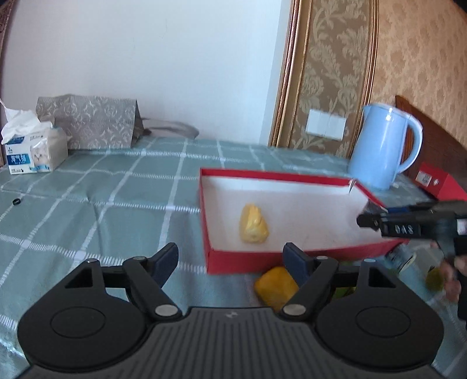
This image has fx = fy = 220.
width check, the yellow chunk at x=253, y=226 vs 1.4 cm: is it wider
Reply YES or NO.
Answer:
YES
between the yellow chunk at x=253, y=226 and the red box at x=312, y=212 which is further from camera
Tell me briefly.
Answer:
The red box, it's more distant.
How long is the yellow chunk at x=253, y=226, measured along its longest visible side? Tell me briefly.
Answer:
About 4.4 cm, I think.
